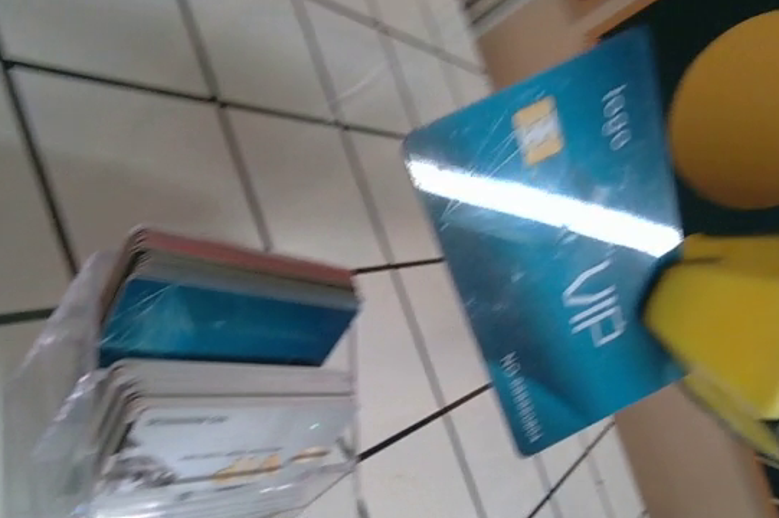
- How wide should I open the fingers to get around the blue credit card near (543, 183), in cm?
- 5 cm wide.
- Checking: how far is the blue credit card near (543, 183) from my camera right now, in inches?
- About 5 in from the camera.
